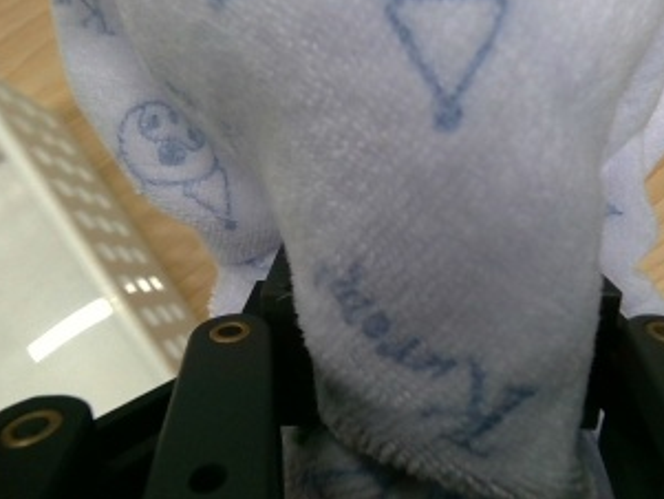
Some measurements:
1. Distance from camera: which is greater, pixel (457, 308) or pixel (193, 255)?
pixel (193, 255)
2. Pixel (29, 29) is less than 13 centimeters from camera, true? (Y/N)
N
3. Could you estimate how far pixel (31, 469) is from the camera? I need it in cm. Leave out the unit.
5.6
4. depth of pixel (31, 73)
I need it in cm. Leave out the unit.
24.9
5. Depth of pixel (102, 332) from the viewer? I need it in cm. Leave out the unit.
24.0
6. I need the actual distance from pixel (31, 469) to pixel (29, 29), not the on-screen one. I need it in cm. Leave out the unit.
26.3
